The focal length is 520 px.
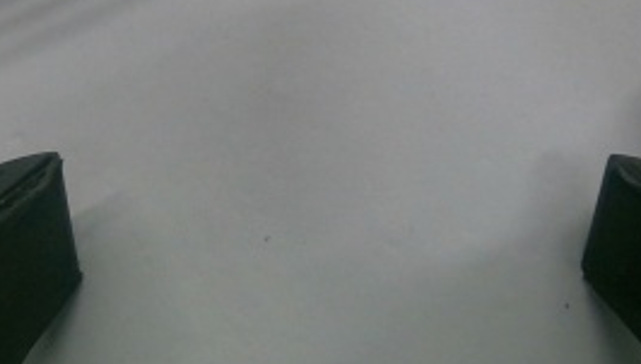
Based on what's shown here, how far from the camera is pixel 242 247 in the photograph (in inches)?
3.93

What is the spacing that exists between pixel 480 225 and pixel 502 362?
0.026 meters

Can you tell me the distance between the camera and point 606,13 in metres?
0.125

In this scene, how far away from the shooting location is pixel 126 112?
0.109 metres

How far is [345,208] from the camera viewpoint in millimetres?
104

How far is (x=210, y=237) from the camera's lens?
10.0cm

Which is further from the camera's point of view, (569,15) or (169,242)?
(569,15)

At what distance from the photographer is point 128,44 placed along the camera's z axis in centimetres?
11.6

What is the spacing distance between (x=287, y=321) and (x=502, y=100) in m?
0.066

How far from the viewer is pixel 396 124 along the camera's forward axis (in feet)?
0.366

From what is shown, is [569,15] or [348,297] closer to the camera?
[348,297]

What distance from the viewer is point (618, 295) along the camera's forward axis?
3.25 inches

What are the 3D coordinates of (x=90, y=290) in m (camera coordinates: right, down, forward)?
(-0.043, 0.020, 0.095)

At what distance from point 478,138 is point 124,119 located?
0.075 metres

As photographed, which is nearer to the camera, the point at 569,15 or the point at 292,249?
the point at 292,249

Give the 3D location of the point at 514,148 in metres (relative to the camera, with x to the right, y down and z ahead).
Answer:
(0.040, -0.007, 0.111)

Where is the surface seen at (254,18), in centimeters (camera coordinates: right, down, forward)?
(-1.5, -3.8, 12.0)

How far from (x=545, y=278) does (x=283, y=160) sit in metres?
0.055

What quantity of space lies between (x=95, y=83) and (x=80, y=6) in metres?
0.022

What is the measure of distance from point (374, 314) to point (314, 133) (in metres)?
0.038

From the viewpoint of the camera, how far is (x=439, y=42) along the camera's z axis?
0.120 meters
